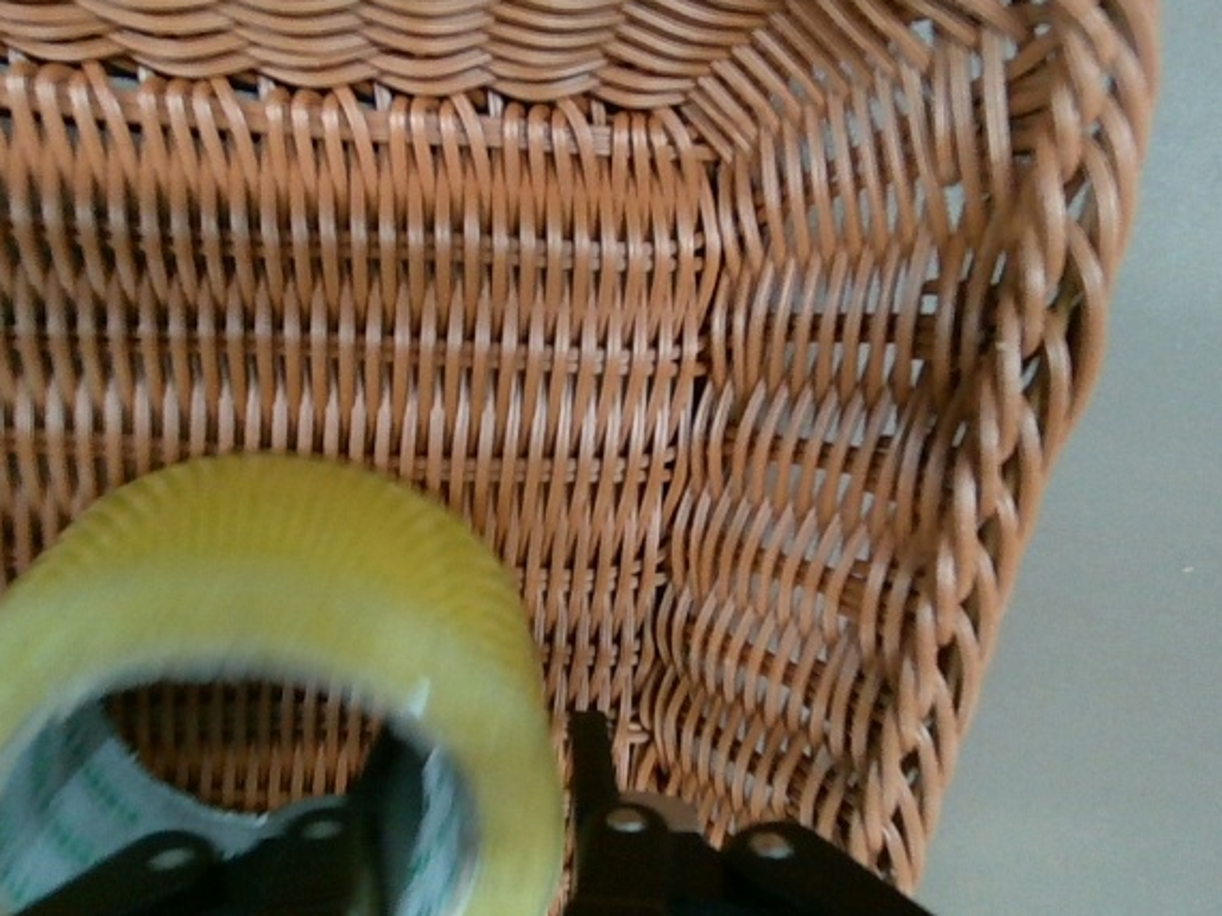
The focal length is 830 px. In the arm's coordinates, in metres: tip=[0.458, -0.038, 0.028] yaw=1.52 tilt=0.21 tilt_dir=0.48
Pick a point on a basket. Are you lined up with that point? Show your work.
Basket: at (698, 255)
Spot straight below the gripper: (494, 758)
Gap right in the picture ≈ 0.046 m
Gap up in the picture ≈ 0.094 m
Picture right, in the arm's axes = (cos(yaw), sin(yaw)) = (cos(1.52), sin(1.52)) = (0.051, 0.999)
Picture up, in the arm's axes = (-sin(yaw), cos(yaw)) = (-0.999, 0.051)
Move = gap right × picture right + gap up × picture up = 0.046 × (0.051, 0.999) + 0.094 × (-0.999, 0.051) = (-0.092, 0.051) m
Goal = tip + move = (0.458, -0.038) + (-0.092, 0.051) = (0.366, 0.013) m
Distance to move = √((-0.092)² + 0.051²) = 0.105 m
Lined up (within 0.02 m)? 0.105 ≥ 0.02, so no
